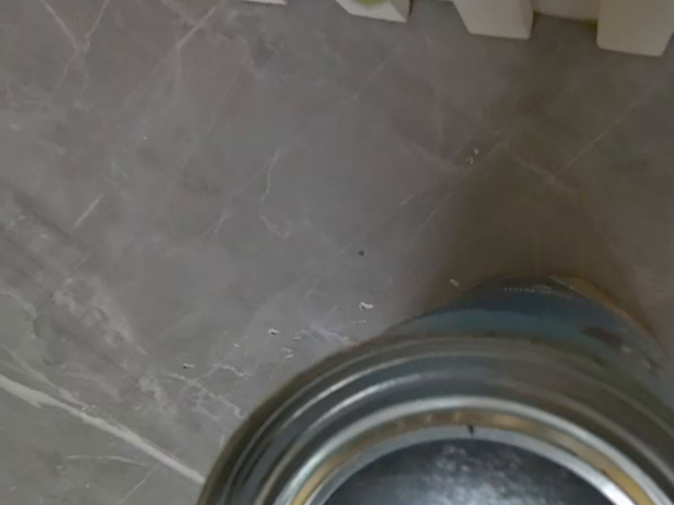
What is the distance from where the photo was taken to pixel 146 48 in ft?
0.736

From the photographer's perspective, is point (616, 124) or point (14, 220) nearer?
point (616, 124)

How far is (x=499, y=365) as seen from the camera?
77 mm

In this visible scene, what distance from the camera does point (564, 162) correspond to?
0.178m

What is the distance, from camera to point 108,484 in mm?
238

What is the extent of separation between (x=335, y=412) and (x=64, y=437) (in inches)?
7.59

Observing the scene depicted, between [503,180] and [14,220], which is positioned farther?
[14,220]

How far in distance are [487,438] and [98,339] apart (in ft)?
0.616

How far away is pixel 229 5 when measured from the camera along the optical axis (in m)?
0.213

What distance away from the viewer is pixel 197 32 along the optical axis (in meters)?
0.218

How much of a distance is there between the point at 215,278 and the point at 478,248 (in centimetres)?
8.9

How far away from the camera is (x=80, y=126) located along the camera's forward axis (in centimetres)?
23.5

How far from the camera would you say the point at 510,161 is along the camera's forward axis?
0.183 metres

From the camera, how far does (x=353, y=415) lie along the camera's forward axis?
0.083 metres

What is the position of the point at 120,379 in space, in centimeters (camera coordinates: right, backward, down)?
(-7.4, -23.4, 4.4)

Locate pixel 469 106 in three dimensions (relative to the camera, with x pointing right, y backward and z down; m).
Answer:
(0.041, -0.187, -0.039)

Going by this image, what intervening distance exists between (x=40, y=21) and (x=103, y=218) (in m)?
0.062

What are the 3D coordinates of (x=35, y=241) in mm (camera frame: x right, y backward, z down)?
(-102, -243, -1)

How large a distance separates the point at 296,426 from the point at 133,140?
16.3 cm
